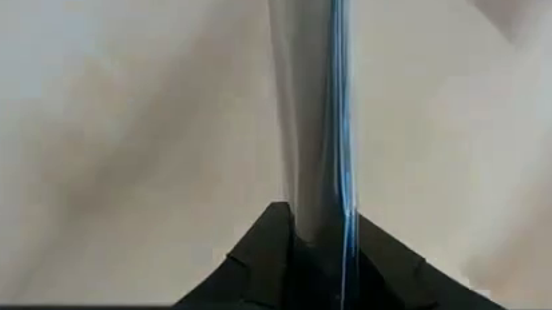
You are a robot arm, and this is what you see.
Q1. What's the camera-distance offset of point (104, 136) beyond point (267, 291)?
A1. 92 mm.

Q2. Does point (503, 289) lie beyond 400 mm of the camera? (Y/N)
A2. N.

Q3. What distance separates point (104, 136) from point (439, 154)?
A3. 141 mm.

Q4. What's the camera depth reading for point (475, 40)?
A4. 192 mm.

Q5. Find the distance between point (134, 282) and the camera.
A5. 164 mm.

Q6. What's the range from the camera to point (439, 154)?
A6. 195 mm.

Q7. I want to know how far point (503, 289) is from point (182, 76).
A7. 183 mm.

Q8. dist point (134, 282) to point (267, 291)?
A8. 119 mm.

